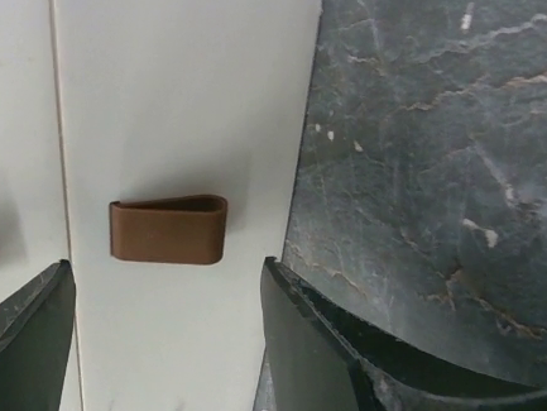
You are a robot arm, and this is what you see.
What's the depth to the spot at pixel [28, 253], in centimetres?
It's 15.6cm away.

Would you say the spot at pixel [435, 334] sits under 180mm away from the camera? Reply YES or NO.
YES

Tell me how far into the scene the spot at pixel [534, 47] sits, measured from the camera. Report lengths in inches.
It's 4.1in away.

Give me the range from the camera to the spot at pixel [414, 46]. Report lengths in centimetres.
Roughly 13.1cm.

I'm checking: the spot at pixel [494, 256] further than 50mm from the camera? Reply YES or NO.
YES

